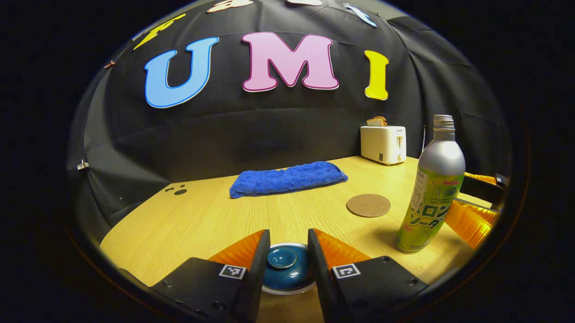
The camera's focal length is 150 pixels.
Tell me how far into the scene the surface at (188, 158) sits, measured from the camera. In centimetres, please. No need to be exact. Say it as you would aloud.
Fifty centimetres

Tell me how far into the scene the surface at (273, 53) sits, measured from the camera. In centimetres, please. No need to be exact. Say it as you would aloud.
Forty centimetres

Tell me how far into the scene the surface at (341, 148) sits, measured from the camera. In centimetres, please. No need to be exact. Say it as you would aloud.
Sixty-four centimetres

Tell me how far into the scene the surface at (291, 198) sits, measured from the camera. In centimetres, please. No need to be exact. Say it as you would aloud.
Thirty-seven centimetres

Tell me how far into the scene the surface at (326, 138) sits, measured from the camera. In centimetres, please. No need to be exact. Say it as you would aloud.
Sixty centimetres

